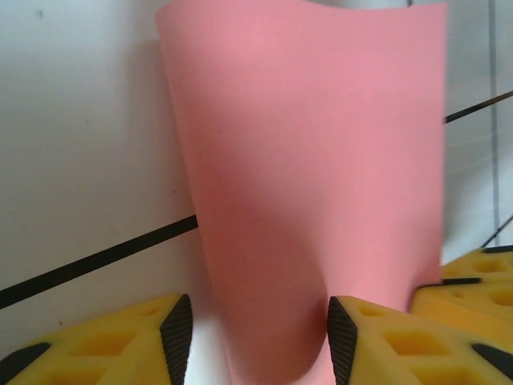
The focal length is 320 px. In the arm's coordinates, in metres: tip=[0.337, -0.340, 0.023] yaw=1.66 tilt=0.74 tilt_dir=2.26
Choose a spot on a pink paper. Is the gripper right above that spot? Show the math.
Pink paper: at (309, 103)
Where the gripper would land: (257, 308)
Error right in the picture ≈ 0.019 m
Error up in the picture ≈ 0.063 m
Picture right, in the arm's axes = (cos(yaw), sin(yaw)) = (cos(1.66), sin(1.66)) = (-0.089, 0.996)
Picture up, in the arm's axes = (-sin(yaw), cos(yaw)) = (-0.996, -0.089)
Move = error right × picture right + error up × picture up = 0.019 × (-0.089, 0.996) + 0.063 × (-0.996, -0.089) = (-0.064, 0.013) m
Goal = tip + move = (0.337, -0.340) + (-0.064, 0.013) = (0.273, -0.327) m
Distance to move = √((-0.064)² + 0.013²) = 0.065 m
Lined up (within 0.02 m)? 0.065 ≥ 0.02, so no
